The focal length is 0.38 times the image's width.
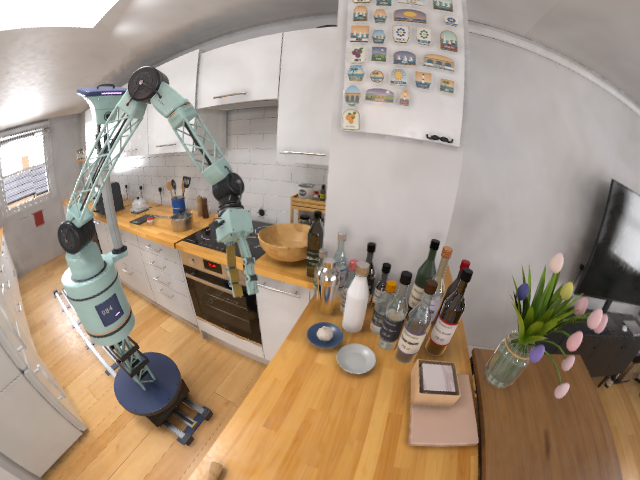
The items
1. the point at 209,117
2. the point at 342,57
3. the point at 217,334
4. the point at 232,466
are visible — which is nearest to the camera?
the point at 232,466

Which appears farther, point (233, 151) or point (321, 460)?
point (233, 151)

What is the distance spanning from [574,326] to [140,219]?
3.47 m

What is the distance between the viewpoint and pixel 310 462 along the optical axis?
38.7 centimetres

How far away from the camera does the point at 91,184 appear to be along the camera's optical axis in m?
0.56

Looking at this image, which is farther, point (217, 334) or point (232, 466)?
point (217, 334)

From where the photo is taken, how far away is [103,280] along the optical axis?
70.5 cm

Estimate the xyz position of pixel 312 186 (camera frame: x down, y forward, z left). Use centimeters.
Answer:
(-32.1, 142.7, 4.5)

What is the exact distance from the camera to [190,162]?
1801 mm

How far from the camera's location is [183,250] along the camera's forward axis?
52.58 inches

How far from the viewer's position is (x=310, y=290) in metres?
1.15

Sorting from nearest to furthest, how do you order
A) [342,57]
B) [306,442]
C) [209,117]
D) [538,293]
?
[306,442]
[538,293]
[342,57]
[209,117]

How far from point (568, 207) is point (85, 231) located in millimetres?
2574

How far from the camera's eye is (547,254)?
112.8 centimetres

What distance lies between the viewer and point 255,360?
5.388ft

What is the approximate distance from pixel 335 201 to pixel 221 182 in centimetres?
42.7

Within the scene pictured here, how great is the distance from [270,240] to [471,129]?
132.6 cm

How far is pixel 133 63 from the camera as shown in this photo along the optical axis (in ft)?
4.43

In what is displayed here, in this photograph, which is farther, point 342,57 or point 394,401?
point 342,57

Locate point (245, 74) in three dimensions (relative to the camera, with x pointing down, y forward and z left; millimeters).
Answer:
(-911, 1072, 410)

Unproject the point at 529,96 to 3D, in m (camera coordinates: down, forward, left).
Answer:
(-0.840, 0.853, -1.226)

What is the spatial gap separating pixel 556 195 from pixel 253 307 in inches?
79.63

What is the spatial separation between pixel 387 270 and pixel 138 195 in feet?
9.24
